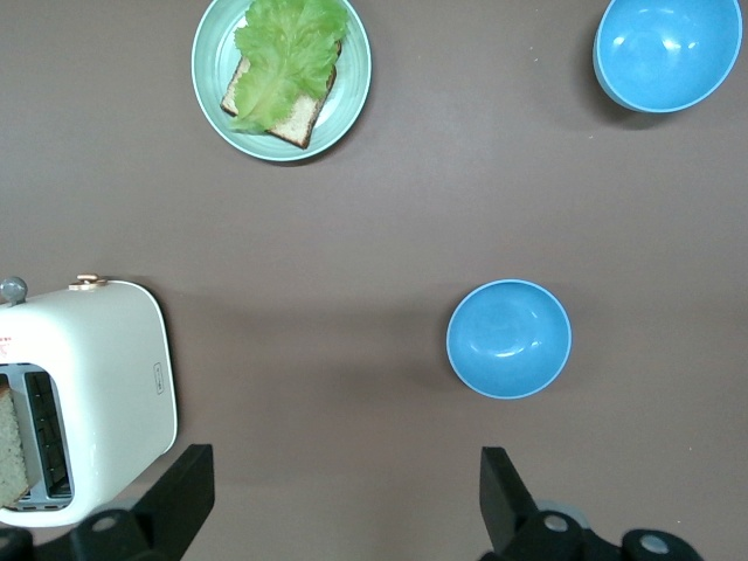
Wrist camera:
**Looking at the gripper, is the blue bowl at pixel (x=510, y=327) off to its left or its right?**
Hmm, right.

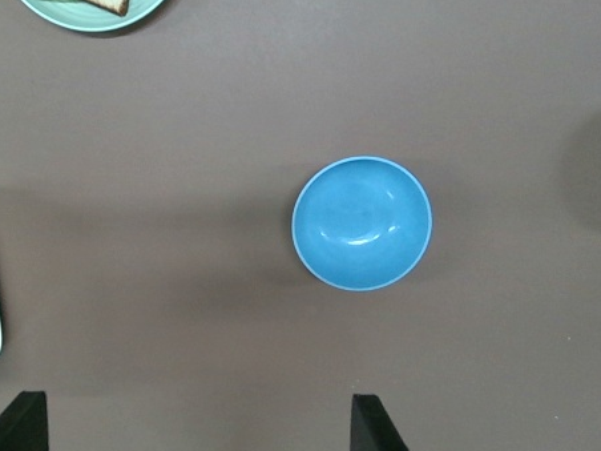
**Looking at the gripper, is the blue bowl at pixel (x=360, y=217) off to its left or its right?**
Hmm, right.

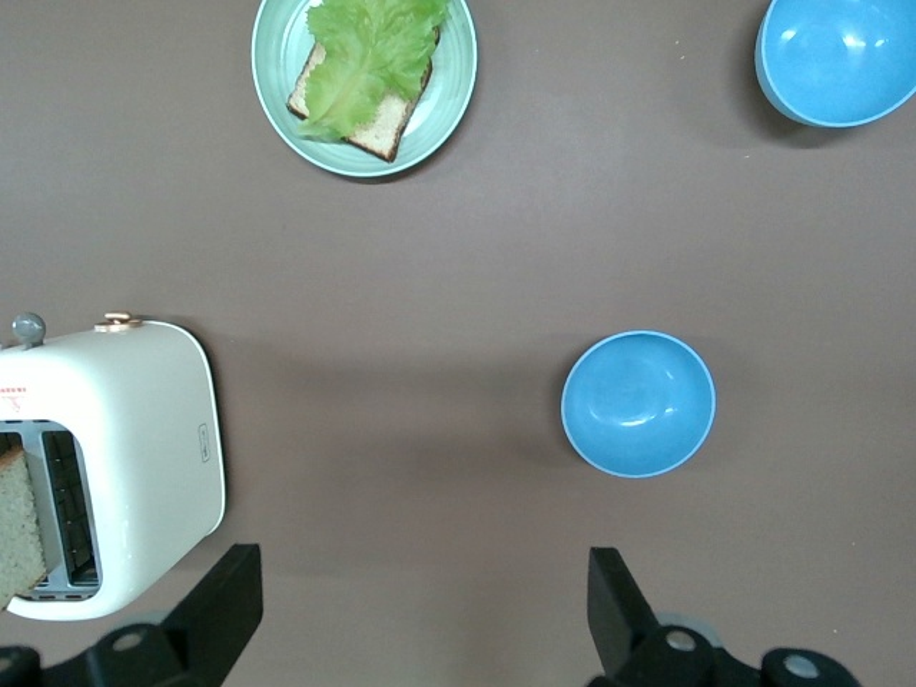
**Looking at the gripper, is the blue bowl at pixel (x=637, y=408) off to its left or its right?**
Hmm, right.

